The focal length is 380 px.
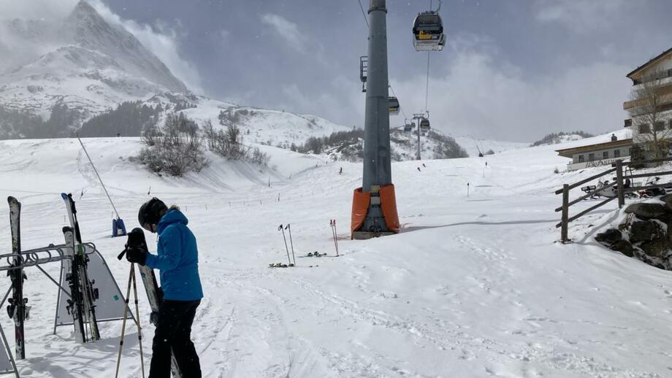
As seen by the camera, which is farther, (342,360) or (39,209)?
(39,209)

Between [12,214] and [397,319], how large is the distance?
538cm

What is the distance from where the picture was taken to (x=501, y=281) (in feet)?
23.5

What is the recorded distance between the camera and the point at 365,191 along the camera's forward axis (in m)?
13.0

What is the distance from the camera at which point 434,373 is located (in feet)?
13.1

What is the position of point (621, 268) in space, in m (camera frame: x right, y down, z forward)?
(5.54, 1.54, 7.37)

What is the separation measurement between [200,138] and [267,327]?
69460 millimetres

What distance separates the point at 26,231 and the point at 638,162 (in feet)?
95.9

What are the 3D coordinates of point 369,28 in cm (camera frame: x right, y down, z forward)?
(118, -557, 1316)

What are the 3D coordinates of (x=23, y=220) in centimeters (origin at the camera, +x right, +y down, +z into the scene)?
(-2284, 227, 2775)

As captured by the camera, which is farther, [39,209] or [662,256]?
[39,209]

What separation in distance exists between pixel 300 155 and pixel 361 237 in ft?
200

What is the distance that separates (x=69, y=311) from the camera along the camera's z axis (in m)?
5.65

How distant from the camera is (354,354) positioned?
4.51 meters

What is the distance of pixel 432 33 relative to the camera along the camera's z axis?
47.3ft

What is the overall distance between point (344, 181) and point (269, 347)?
3977cm

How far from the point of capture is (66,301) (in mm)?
5633

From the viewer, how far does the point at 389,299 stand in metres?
6.54

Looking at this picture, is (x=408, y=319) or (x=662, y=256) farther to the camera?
(x=662, y=256)

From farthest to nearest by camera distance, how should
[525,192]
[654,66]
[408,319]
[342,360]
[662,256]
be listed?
[654,66], [525,192], [662,256], [408,319], [342,360]

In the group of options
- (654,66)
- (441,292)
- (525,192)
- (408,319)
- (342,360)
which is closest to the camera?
(342,360)

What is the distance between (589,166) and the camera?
113 ft

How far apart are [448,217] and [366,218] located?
4.24 metres
